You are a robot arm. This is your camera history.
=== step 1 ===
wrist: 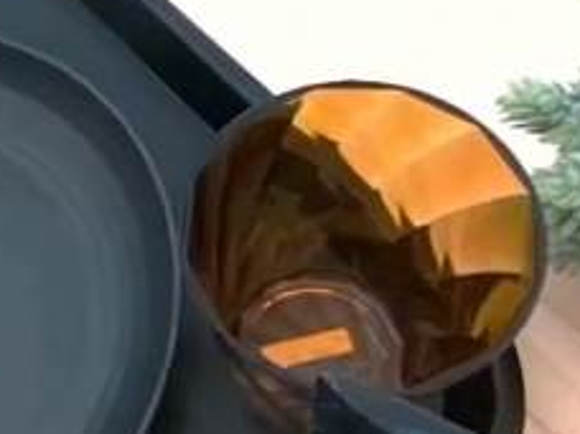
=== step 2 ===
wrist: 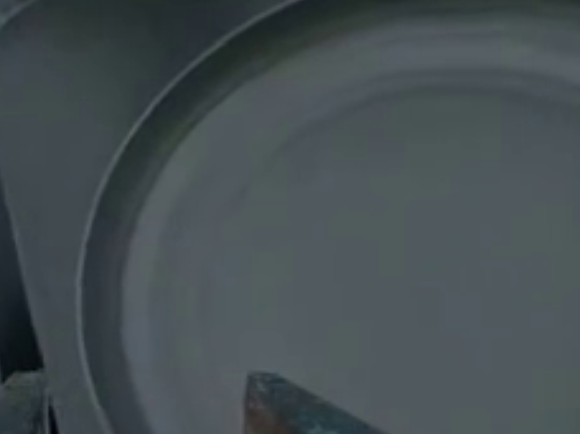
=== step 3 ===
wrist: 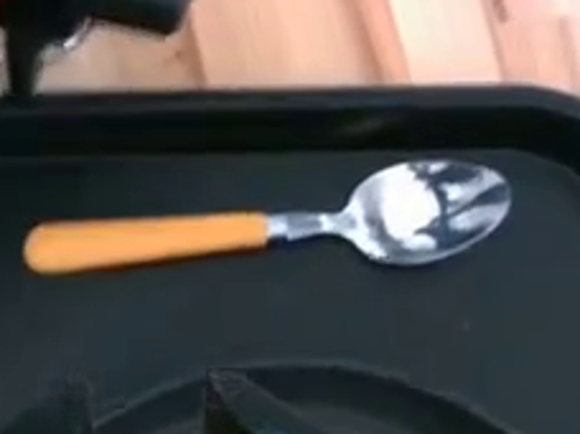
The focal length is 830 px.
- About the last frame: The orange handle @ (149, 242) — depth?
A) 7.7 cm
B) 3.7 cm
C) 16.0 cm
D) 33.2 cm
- D
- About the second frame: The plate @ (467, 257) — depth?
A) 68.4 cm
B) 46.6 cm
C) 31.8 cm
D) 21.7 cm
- C
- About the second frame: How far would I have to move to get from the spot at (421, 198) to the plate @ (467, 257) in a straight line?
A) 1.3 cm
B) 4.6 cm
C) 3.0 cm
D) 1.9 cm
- C
